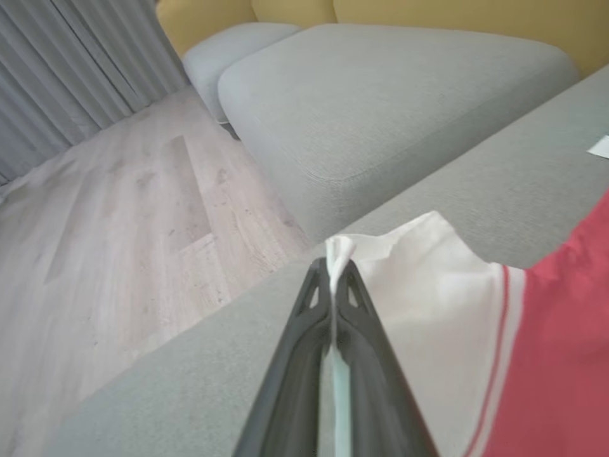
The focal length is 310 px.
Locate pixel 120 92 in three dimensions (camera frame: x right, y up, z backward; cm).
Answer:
(-164.5, 122.3, -293.9)

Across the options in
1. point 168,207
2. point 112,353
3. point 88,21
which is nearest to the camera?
point 112,353

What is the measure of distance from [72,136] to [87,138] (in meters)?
0.123

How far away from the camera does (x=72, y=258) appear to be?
1.365 m

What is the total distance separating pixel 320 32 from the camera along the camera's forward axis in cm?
110.5

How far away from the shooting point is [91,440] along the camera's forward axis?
10.86 inches

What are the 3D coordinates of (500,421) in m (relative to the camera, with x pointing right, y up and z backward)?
(0.100, -0.099, -0.144)

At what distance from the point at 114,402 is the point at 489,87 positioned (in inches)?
26.00

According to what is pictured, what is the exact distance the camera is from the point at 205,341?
0.305m

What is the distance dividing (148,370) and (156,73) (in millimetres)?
3293

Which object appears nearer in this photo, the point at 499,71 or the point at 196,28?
the point at 499,71

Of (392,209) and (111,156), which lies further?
(111,156)

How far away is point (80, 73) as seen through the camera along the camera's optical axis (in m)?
2.773

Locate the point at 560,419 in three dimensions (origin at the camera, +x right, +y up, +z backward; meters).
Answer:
(0.131, -0.098, -0.139)

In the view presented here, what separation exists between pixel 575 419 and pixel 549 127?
321 millimetres

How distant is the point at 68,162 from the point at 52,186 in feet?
1.361

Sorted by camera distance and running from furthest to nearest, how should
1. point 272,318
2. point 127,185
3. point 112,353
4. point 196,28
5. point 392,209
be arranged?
point 196,28 → point 127,185 → point 112,353 → point 392,209 → point 272,318

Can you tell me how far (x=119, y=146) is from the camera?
238.5 centimetres

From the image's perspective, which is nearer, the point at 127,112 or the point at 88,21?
the point at 88,21

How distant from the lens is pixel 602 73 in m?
0.388

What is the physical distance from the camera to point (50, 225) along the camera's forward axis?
1.742 metres

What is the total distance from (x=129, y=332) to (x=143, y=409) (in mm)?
733

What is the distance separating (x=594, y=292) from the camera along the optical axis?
0.550 feet
